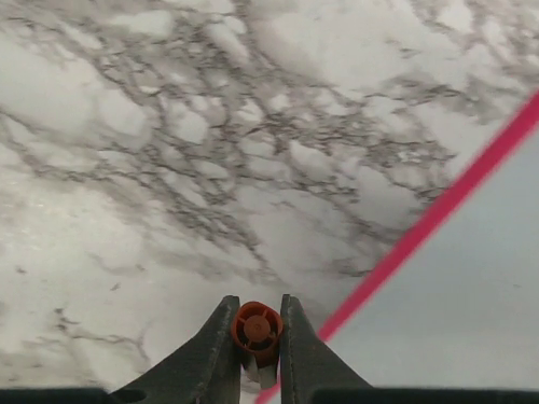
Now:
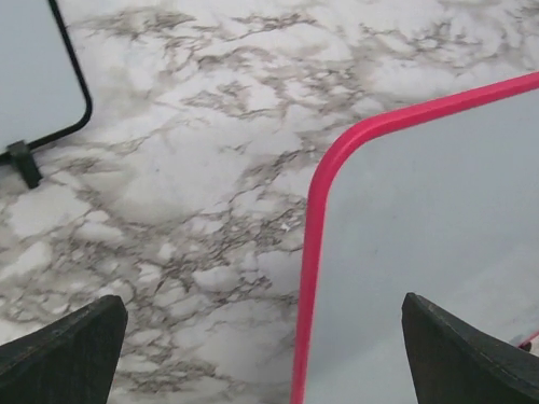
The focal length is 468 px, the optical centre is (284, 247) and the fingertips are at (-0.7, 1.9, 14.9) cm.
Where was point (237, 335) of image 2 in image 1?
[297, 228]
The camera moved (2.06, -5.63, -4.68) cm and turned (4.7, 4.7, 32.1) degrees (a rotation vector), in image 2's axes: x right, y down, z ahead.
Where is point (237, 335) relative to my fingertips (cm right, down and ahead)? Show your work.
In image 1: (297, 228)
Lens distortion: small
Corrected for the turn = (297, 228) rotated by (-4.7, -4.7, -32.1) degrees = (259, 271)
Parallax in y = 271 - 335 = -64 px
Pixels from centre = 271 - 247 = 24 px
Depth = (focal length * move down - pixels from centre * move ahead) / parallax = (468 * (-5.63) - 24 * (-4.68)) / (-64) = (-2634.84 - (-112.32)) / (-64) = -2522.52 / (-64) = 39.4 cm
Right of the camera = (x - centre x) * depth / focal length = (237 - 284) * 39.4 / 468 = -4.0 cm
Down from the camera = (y - centre y) * depth / focal length = (335 - 247) * 39.4 / 468 = 7.4 cm
From the fingertips = (right, down, depth) - fingertips = (-4.0, 7.4, 39.4) - (-0.7, 1.9, 14.9) = (-3.3, 5.5, 24.5) cm
If I closed now, would that point be between the fingertips? no
